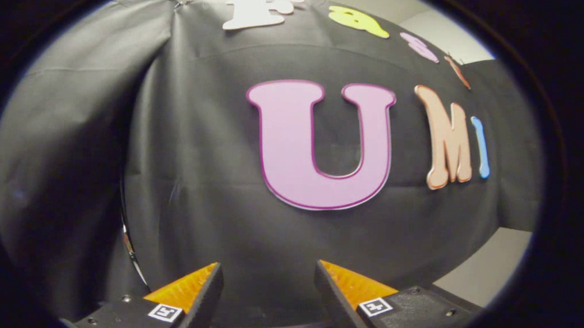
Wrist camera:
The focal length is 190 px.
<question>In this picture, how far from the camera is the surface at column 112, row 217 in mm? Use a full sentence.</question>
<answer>The photo places the surface at column 112, row 217 at a depth of 203 millimetres.</answer>
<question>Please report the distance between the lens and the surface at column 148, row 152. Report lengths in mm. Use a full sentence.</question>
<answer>The surface at column 148, row 152 is at a depth of 258 millimetres.</answer>
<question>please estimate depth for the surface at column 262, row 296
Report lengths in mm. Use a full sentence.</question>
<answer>The distance from the camera to the surface at column 262, row 296 is 309 millimetres.</answer>
